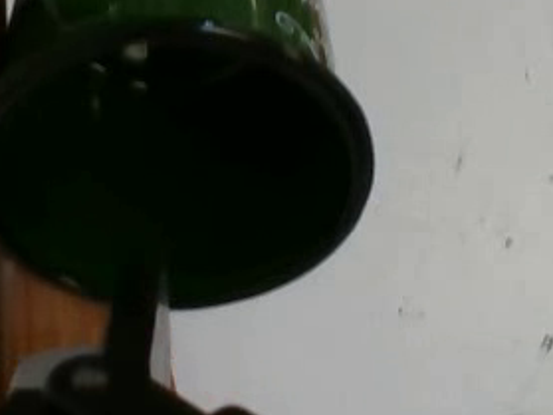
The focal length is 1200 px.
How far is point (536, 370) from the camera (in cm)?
50.3
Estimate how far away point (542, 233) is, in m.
0.550
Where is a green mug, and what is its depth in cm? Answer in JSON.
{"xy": [165, 118], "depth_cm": 31.9}
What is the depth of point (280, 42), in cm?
24.7
